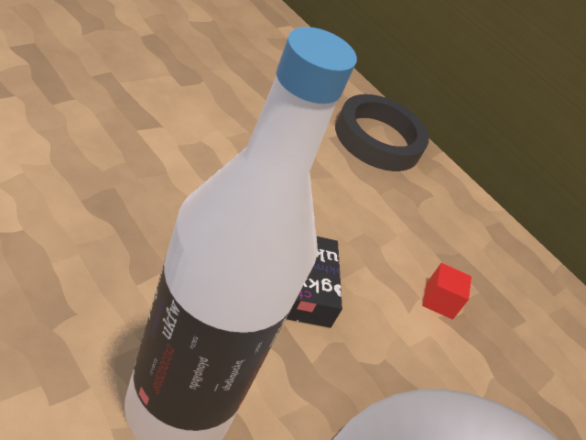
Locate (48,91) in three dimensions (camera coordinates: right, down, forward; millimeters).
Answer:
(-238, -125, 672)

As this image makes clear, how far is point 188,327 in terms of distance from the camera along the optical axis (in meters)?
0.366

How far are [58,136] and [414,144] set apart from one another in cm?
37.4

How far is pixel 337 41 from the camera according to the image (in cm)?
29.2

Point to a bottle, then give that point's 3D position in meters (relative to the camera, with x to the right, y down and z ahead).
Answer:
(238, 257), at (-0.026, 0.018, 0.329)

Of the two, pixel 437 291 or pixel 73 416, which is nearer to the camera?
pixel 73 416

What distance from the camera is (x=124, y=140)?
2.159 ft

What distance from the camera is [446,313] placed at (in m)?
0.629

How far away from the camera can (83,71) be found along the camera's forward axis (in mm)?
710

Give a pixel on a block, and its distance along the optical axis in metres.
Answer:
(447, 291), 0.611 metres

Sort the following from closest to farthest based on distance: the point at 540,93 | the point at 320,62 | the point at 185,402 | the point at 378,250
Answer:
the point at 320,62, the point at 185,402, the point at 378,250, the point at 540,93

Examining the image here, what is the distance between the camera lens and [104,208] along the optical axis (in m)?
0.592

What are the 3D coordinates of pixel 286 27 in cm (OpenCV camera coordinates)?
(-0.9, -25.1, 90.3)

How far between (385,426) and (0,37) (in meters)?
0.537

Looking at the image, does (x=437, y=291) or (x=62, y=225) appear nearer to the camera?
(x=62, y=225)

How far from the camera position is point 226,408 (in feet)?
1.401

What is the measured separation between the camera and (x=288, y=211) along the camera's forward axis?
1.066 ft

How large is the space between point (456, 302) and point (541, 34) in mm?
355

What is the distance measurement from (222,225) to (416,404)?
0.912ft
